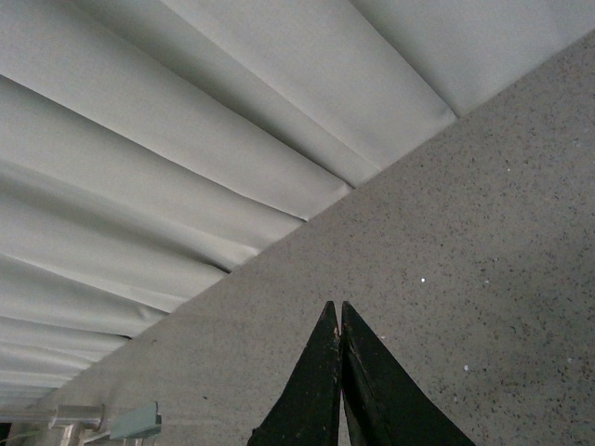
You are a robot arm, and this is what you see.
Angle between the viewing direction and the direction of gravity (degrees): 54
